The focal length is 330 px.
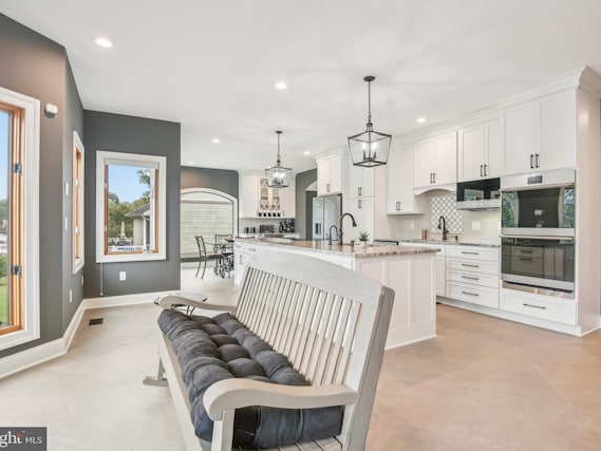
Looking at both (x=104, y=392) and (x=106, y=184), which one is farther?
(x=106, y=184)

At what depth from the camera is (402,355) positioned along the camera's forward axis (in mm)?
2841

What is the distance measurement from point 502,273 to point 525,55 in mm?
2325

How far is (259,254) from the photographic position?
85.7 inches

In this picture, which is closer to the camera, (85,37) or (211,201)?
(85,37)

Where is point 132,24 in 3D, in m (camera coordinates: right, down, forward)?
(-1.30, -1.56, 2.64)

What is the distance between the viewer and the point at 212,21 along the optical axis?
258 centimetres

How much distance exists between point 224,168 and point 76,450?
7.77 m

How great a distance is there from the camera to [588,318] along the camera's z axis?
11.1ft

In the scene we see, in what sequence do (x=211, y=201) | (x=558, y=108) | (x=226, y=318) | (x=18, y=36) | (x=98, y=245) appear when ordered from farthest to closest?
(x=211, y=201) > (x=98, y=245) > (x=558, y=108) > (x=18, y=36) > (x=226, y=318)

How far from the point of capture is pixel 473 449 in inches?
64.9

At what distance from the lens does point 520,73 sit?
3258 mm

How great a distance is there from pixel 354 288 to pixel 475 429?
1295mm

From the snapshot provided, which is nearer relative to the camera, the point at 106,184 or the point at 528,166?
the point at 528,166

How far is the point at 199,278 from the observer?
23.2ft

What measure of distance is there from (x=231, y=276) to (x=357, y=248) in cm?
471

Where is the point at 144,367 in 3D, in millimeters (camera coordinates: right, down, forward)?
(-1222, 1110, 2658)

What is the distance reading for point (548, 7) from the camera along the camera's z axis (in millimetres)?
2288

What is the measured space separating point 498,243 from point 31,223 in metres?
4.80

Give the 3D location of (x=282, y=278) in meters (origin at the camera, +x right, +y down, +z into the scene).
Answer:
(-0.10, 0.29, 1.83)

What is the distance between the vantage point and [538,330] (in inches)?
139

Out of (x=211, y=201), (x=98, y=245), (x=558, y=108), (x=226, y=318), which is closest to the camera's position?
(x=226, y=318)

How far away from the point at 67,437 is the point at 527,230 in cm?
431
